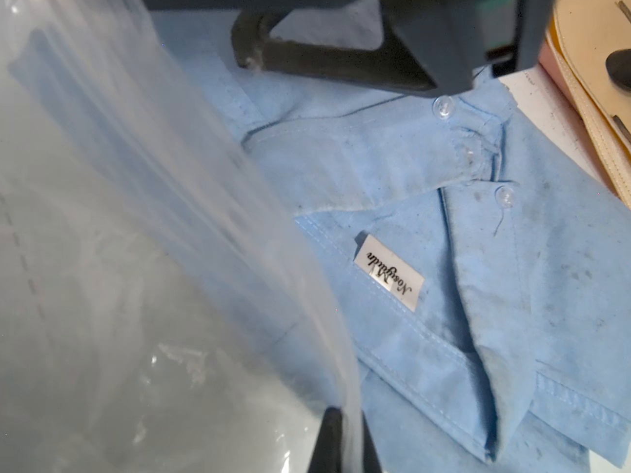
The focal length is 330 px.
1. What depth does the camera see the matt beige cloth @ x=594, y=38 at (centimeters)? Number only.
25.4
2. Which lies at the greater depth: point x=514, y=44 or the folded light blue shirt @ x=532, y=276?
folded light blue shirt @ x=532, y=276
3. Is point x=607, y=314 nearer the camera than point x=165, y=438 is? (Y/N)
N
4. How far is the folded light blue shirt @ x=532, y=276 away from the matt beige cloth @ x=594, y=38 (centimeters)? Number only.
23.4
